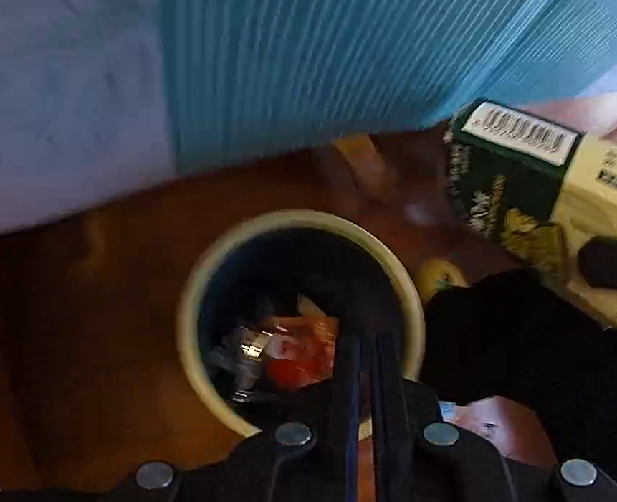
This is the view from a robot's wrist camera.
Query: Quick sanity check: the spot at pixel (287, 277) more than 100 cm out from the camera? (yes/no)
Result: No.
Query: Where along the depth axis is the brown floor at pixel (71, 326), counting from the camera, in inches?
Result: Roughly 23.7 in.
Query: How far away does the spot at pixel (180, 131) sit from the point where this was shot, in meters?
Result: Roughly 0.131 m.
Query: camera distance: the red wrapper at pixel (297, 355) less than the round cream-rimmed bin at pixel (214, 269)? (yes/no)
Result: No.
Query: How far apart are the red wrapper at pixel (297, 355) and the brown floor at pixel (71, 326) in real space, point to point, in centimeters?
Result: Roughly 35.1 cm.
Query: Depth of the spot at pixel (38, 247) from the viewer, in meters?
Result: Roughly 0.627 m.
